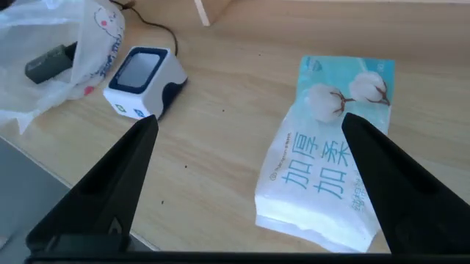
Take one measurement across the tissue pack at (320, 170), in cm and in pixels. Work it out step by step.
Real span ≈ 21.0 cm
Endpoints: (314, 242), (332, 56)
Apparent span = sqrt((332 - 314)^2 + (242 - 56)^2) = 187 px
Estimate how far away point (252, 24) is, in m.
0.447
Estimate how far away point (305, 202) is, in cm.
21.3
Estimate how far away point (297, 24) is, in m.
0.413
